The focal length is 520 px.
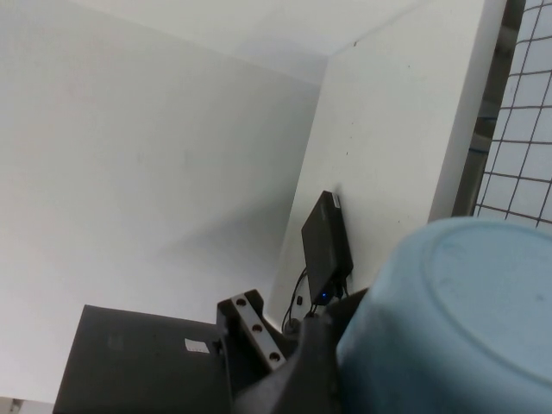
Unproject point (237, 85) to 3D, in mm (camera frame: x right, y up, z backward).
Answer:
(-69, 282, -1147)

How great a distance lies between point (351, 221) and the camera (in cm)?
87.6

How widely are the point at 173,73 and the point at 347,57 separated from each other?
1.179 ft

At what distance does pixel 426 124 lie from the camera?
0.712 meters

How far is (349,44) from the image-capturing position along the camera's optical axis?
1022 mm

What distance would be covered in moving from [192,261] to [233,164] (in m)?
0.237

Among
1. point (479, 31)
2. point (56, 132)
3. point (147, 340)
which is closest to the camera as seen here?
point (479, 31)

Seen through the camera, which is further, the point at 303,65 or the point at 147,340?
the point at 303,65

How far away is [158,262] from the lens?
1138mm

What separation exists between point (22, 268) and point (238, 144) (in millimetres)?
512

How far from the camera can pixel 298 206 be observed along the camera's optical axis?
1.145 m

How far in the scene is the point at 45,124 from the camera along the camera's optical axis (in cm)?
102.6

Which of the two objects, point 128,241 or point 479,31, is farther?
point 128,241

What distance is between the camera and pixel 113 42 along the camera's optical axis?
104.6 cm

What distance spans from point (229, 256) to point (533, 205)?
778mm

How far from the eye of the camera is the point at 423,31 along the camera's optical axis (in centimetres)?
77.0

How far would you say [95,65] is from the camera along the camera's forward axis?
1041 millimetres

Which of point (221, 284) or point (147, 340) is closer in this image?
point (147, 340)

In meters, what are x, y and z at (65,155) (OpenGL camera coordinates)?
(-0.405, 0.116, -1.046)

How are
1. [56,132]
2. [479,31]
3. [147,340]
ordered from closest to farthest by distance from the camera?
1. [479,31]
2. [147,340]
3. [56,132]

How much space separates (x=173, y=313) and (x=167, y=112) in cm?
44.2

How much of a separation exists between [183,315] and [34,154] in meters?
0.459

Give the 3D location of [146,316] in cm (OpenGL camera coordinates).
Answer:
(-22.5, -19.0, -95.9)
